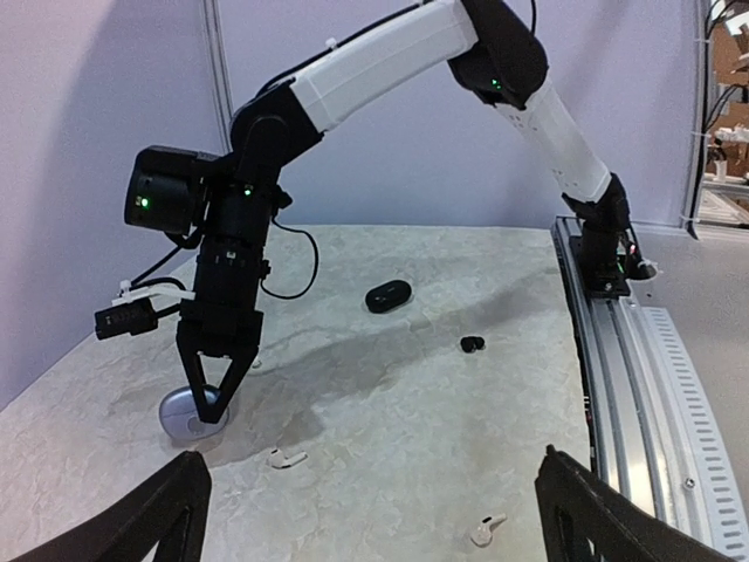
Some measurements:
Q: Tell me if the gripper is on the right or left side of the pale earbud located at [276, 459] as shown in the photo.
A: right
Q: To place the white stemmed earbud located at [482, 533] at the pale earbud located at [276, 459], which direction across the image would it travel, left or right?
A: left
Q: Does a 2 inches forward stroke of the gripper leave the fingertips short of the white stemmed earbud located at [482, 533]?
A: yes
